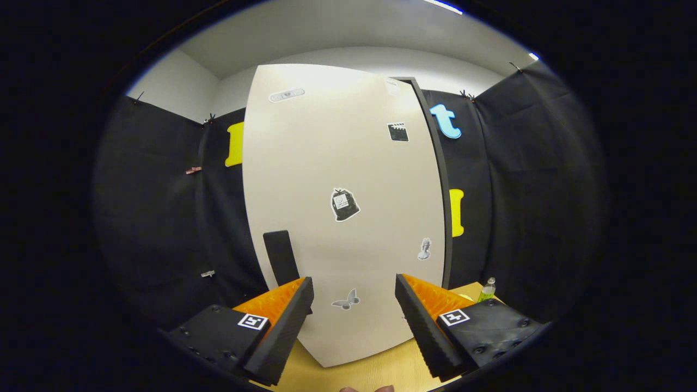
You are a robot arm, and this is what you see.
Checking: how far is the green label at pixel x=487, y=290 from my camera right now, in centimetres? 44.5 centimetres
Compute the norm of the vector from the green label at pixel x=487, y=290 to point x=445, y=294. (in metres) 0.639 metres
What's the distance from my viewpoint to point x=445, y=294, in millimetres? 96 millimetres
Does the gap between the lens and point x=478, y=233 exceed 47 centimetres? Yes
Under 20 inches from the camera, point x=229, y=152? No
